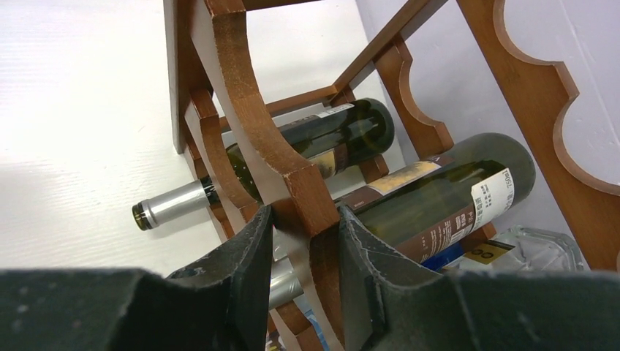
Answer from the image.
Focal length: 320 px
[request] The bottle @ x=343, y=135, left of the hand or right of it? Tell me briefly.
[reply] In the photo, the bottle @ x=343, y=135 is found to the right of the gripper.
[request] After going 3.3 in forward, am I still short of the bottle @ x=343, y=135?
[reply] Yes.
